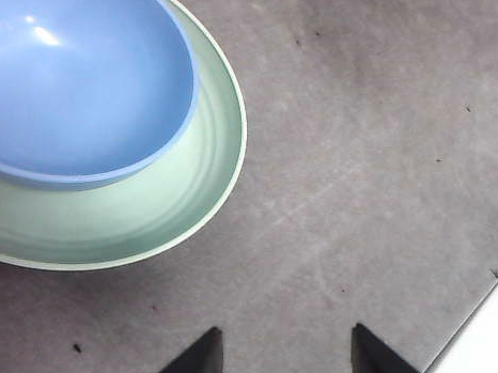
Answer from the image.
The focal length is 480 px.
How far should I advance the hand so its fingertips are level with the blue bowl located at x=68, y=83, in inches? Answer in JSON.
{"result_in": 7.7}
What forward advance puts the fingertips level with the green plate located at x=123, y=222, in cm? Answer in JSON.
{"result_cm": 15.5}
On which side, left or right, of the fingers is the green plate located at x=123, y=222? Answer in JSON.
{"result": "left"}
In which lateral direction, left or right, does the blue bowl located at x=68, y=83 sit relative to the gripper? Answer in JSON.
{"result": "left"}
